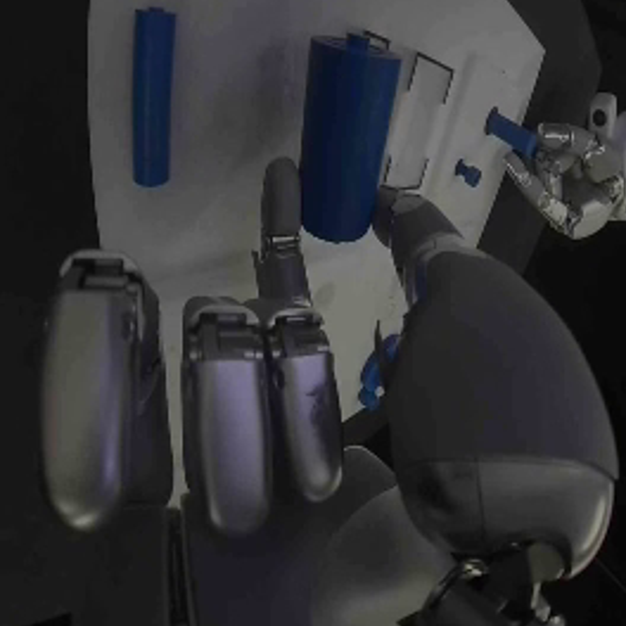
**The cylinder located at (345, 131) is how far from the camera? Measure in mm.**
98

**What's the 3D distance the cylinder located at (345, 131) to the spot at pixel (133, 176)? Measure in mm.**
80

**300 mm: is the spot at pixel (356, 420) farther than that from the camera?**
yes

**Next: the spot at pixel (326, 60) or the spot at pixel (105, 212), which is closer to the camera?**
spot at pixel (326, 60)

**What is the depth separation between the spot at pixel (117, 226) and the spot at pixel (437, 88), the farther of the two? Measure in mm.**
39

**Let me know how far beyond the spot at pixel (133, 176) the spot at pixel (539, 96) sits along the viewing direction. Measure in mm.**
161

